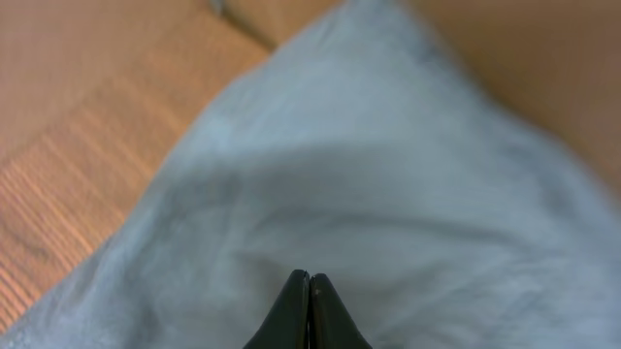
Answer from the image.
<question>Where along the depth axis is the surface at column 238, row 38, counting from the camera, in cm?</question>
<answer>33.9</answer>
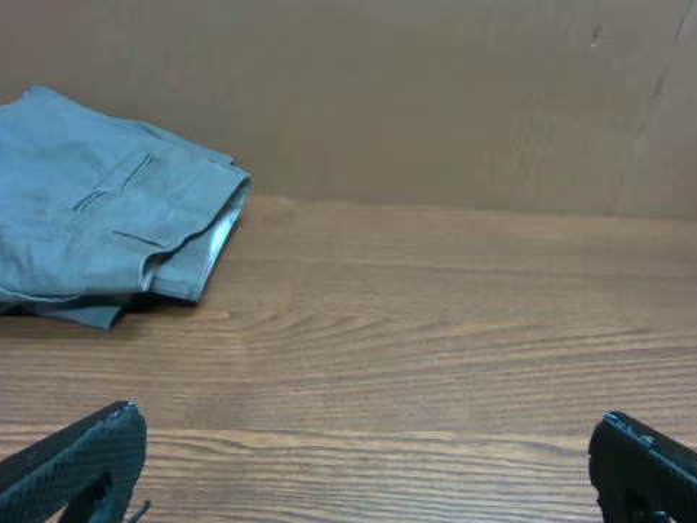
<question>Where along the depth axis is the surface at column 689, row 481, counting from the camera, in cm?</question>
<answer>6.5</answer>
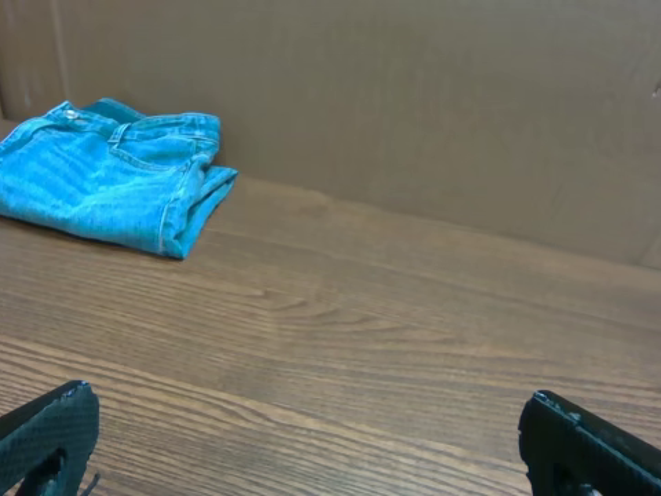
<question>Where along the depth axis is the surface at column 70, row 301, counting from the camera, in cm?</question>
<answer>34.7</answer>
